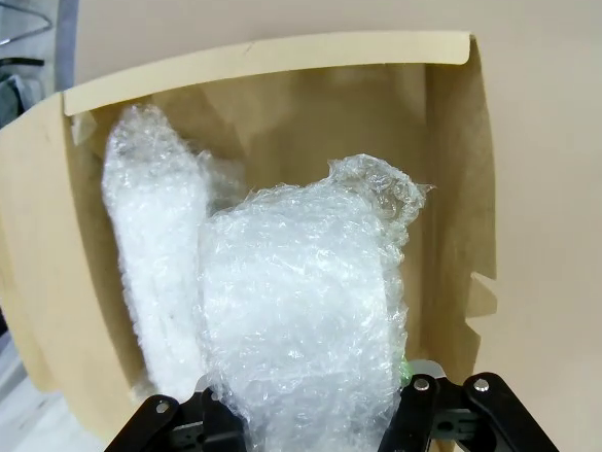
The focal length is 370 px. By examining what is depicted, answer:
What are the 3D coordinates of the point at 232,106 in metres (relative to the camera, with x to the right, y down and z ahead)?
(-0.043, -0.074, 0.221)

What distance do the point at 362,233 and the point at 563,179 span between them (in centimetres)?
20.6

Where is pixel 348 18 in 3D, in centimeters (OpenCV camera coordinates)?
(2.8, -12.6, 20.1)

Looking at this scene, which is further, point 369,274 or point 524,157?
point 524,157

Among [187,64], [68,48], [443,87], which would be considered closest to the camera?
[187,64]

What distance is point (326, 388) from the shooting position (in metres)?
0.088

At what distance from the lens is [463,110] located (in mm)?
154

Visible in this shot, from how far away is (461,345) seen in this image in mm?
177

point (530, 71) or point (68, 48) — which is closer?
point (530, 71)

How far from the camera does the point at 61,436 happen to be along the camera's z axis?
1.066 meters

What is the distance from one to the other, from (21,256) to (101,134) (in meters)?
0.119

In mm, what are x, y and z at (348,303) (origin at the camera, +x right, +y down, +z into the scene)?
(11, 19, 88)

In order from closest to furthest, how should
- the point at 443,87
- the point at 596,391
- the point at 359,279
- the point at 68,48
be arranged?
the point at 359,279, the point at 443,87, the point at 596,391, the point at 68,48

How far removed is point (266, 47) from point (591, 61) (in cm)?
22.8

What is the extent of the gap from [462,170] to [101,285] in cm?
18.8

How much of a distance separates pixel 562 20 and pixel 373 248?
0.234 meters

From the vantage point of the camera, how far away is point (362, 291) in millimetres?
88

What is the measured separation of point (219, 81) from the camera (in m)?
0.217

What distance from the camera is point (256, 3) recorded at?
0.204 metres

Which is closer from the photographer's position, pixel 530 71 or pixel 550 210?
pixel 530 71

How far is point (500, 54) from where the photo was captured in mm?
196

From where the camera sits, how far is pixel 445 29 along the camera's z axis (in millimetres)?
196

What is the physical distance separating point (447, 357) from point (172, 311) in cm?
16.2
